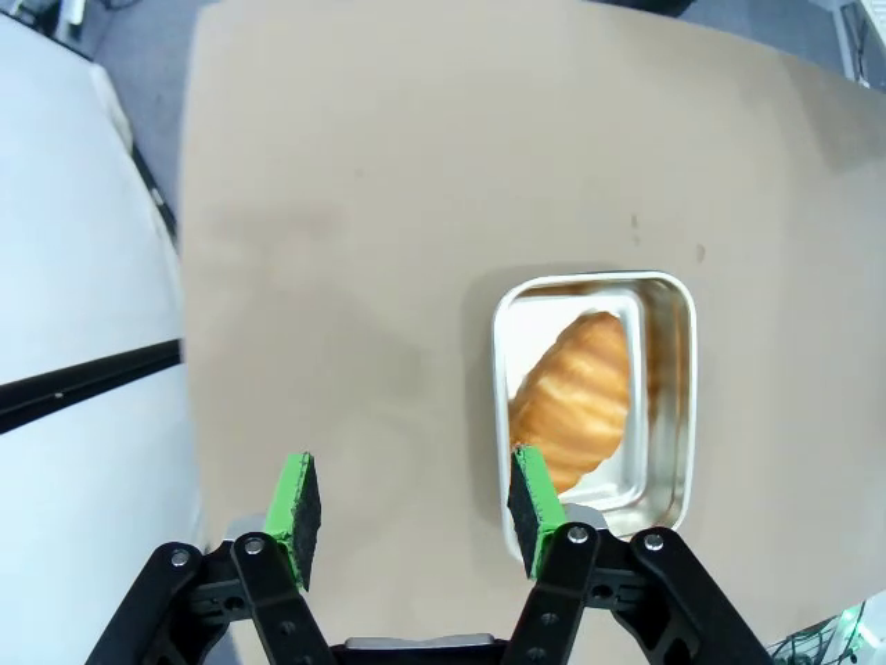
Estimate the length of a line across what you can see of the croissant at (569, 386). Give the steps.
Real span ~ 7.3 cm
Endpoints: (541, 358), (620, 438)
Apparent span = sqrt((620 - 541)**2 + (438 - 358)**2) = 112 px
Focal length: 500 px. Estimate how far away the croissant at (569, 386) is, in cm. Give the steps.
Depth = focal length * real span / apparent span = 500 * 7.3 / 112 = 32.6 cm
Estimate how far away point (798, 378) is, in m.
0.346
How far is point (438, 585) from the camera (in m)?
0.359
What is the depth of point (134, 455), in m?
0.817
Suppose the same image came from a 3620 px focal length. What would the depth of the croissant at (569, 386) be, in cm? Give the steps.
Depth = focal length * real span / apparent span = 3620 * 7.3 / 112 = 235.9 cm
